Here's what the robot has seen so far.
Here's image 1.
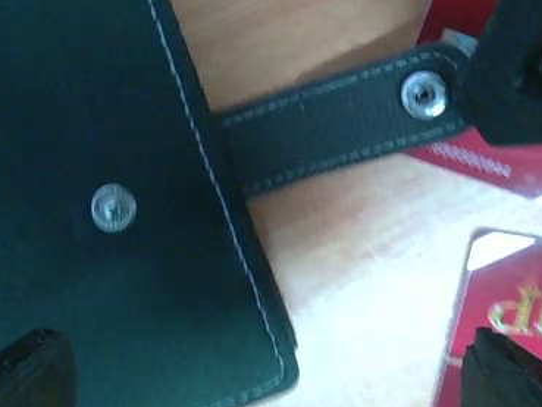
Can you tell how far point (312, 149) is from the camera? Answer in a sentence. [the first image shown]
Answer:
Seen from the camera, point (312, 149) lies at a depth of 12.9 cm.
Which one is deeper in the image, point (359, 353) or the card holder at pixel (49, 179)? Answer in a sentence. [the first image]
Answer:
Seen from the camera, of the card holder at pixel (49, 179) and point (359, 353) the further one is point (359, 353).
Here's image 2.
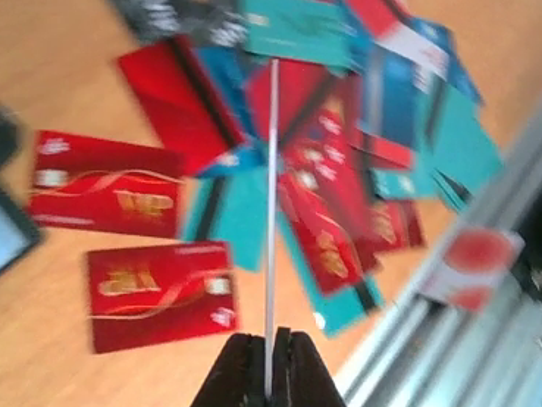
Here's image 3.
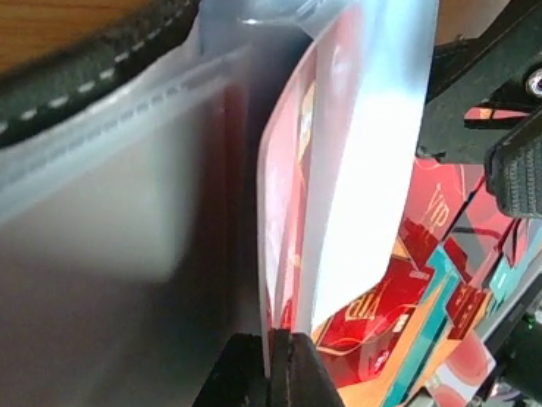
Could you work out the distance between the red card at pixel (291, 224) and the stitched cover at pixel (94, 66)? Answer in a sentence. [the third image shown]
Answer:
The red card at pixel (291, 224) and the stitched cover at pixel (94, 66) sit about 5.3 cm from each other.
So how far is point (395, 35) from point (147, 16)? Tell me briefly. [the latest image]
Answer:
The estimated distance from point (147, 16) to point (395, 35) is 6.0 cm.
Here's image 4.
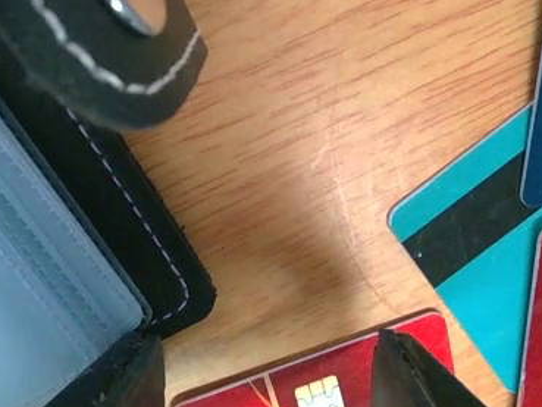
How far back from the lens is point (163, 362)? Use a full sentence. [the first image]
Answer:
The distance between the camera and point (163, 362) comes out to 12.8 cm.
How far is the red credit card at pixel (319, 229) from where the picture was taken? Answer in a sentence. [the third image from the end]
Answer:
The scene depth at the red credit card at pixel (319, 229) is 38.3 cm.
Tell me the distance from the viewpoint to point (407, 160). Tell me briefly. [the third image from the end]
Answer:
Looking through the camera, point (407, 160) is about 43.3 cm away.
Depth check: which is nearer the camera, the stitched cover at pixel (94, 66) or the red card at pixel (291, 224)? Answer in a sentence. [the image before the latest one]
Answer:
Measured from the camera, the closer of the stitched cover at pixel (94, 66) and the red card at pixel (291, 224) is the stitched cover.
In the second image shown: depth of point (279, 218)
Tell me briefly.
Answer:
Point (279, 218) is at a depth of 37.2 cm.
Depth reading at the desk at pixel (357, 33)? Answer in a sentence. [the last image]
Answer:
The z-distance from the camera to the desk at pixel (357, 33) is 8.6 cm.
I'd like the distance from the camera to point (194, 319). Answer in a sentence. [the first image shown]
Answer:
The estimated depth of point (194, 319) from the camera is 12.6 cm.
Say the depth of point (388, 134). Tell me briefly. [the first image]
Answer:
Point (388, 134) appears at a camera distance of 12.6 cm.
